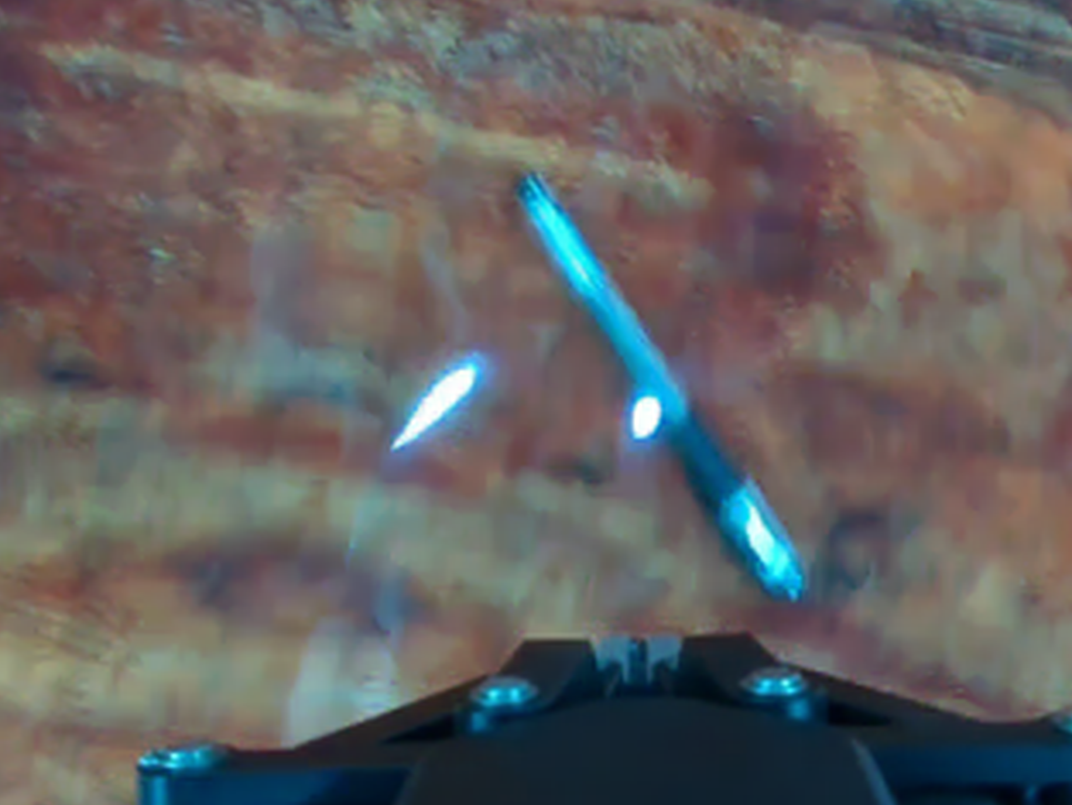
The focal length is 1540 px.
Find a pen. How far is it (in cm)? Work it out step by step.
Location: (724, 488)
Edges: (521, 183), (799, 599)
Apparent size = √((799 − 521)² + (599 − 183)²) = 500 px
Actual size ≈ 15.7 cm
Distance from the camera = focal length × actual size ÷ apparent size = 1540 × 15.7 ÷ 500 = 48.4 cm
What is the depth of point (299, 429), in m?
0.47
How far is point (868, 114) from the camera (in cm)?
45.7
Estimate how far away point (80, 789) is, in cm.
48.3
